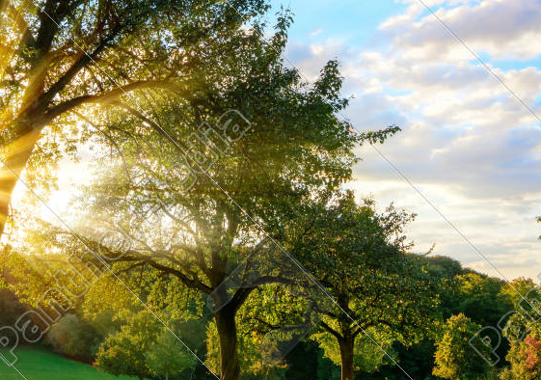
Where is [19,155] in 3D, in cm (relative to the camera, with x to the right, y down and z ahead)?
(-801, -109, 1655)

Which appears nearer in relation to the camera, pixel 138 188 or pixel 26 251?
pixel 26 251

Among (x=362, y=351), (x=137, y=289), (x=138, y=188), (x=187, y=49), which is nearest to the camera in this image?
(x=187, y=49)

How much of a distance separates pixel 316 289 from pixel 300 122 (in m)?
13.2

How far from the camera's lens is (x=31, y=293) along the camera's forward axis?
22.9 meters

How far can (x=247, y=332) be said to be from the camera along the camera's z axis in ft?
122

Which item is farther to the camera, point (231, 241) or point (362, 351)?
point (362, 351)

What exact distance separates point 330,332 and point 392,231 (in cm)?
1047

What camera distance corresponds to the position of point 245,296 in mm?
30190

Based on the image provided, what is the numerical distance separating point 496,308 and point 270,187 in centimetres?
7158

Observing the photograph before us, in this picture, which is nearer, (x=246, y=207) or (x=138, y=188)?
(x=246, y=207)

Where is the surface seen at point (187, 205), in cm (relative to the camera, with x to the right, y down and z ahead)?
(-324, 58, 2074)

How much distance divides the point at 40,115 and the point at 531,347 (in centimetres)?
6037

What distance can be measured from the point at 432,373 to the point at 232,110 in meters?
64.1

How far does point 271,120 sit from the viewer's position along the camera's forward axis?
624 inches

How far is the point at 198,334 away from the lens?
68697mm

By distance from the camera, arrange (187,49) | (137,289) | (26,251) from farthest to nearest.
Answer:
(137,289) → (26,251) → (187,49)

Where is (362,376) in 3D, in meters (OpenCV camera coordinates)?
(11.56, 25.65, 82.00)

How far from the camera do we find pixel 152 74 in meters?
17.1

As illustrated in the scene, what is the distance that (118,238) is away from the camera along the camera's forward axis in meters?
26.6

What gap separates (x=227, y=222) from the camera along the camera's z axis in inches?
1081

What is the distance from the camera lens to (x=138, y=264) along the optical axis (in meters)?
27.8

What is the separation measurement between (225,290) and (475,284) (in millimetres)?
18094
